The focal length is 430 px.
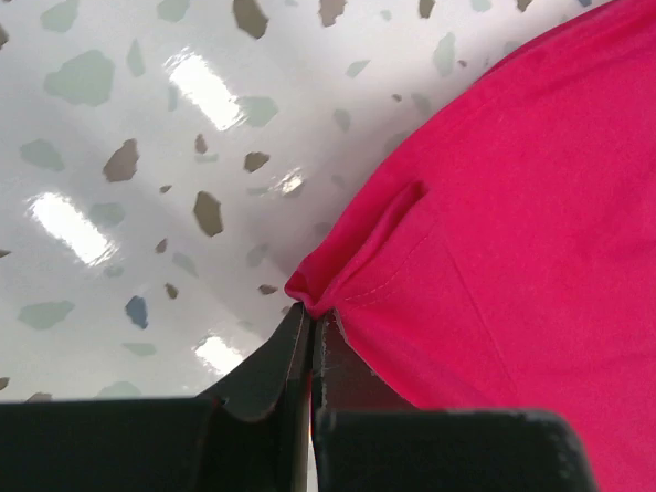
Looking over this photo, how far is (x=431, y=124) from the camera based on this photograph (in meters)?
0.210

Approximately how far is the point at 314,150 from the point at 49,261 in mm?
128

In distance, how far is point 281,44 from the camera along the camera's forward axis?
19.9 cm

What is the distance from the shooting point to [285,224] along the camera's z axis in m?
0.212

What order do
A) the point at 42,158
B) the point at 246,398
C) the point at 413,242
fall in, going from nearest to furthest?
1. the point at 246,398
2. the point at 42,158
3. the point at 413,242

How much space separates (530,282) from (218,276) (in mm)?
169

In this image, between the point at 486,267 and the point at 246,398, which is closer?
the point at 246,398

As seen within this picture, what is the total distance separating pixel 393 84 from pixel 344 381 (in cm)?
17.3

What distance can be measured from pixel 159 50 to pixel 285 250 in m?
0.105

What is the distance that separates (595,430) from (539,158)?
0.563 feet

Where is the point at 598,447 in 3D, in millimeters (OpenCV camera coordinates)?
(168, 125, 262)

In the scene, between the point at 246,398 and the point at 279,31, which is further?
the point at 279,31

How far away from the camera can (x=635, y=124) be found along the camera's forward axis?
0.783 feet

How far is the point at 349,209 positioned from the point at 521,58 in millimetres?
117

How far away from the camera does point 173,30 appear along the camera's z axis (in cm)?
18.7

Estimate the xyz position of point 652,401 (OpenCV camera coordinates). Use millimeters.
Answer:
(206, 99, 266)

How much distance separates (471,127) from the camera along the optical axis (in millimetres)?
220

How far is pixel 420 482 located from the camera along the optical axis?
0.030 meters

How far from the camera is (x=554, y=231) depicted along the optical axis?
0.238 m

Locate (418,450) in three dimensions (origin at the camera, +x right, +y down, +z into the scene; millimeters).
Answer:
(7, 15, 31)

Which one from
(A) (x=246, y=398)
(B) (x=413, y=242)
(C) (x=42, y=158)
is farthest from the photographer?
(B) (x=413, y=242)

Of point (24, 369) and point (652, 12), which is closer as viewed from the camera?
point (24, 369)

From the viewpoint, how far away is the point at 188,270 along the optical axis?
0.204 m
